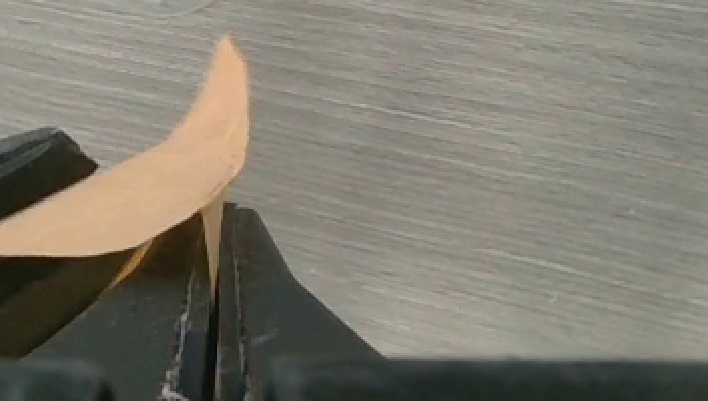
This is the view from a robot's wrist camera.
Please give distance of the spot at (43, 79) from the spot at (263, 175). Measure in inches. Round it.

roughly 5 in

Let me know the depth of the spot at (173, 101). Measure in inches. Round it.

roughly 17 in

Where along the depth axis is the spot at (464, 29), counting from the camera? Measure in inches. Round it.

roughly 16 in

What's the z-distance of the spot at (263, 175) from the camera? Measure in inches. Round it.

roughly 17 in

Is the spot at (23, 225) at a shallower depth than the spot at (43, 79)? True or false?

true

Compute the depth of the spot at (303, 195) in camera coordinates. Measure in inches. Round it.

roughly 16 in

Give me the depth of the spot at (558, 97). Measure in inches. Round it.

roughly 16 in

